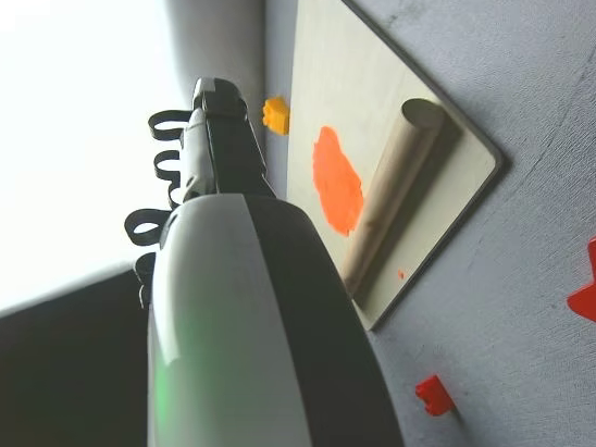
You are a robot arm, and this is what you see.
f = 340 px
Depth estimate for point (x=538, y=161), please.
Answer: It's about 166 millimeters away.
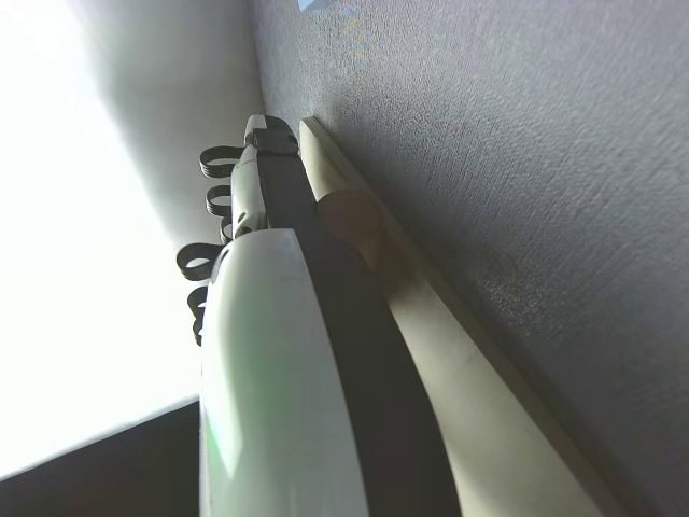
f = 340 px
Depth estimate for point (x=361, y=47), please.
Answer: It's about 116 millimeters away.
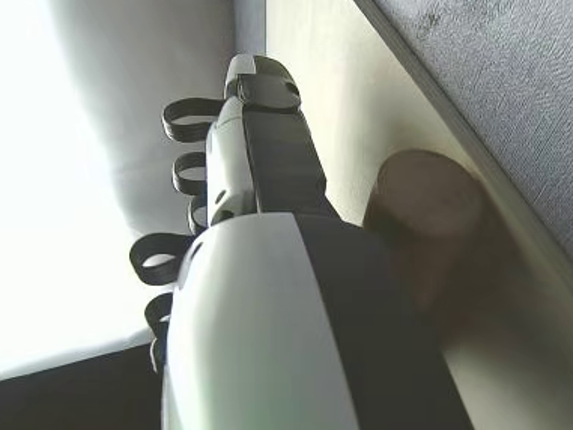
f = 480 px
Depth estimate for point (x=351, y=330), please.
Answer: It's about 62 millimeters away.
